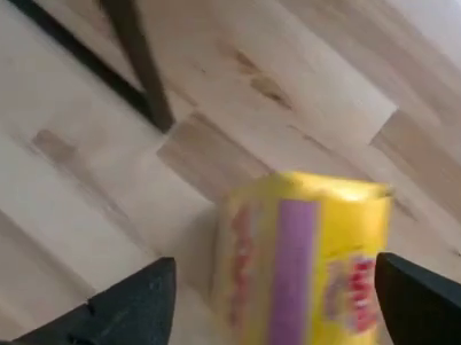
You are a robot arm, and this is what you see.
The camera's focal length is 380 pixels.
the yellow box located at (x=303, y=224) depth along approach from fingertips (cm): 1.4
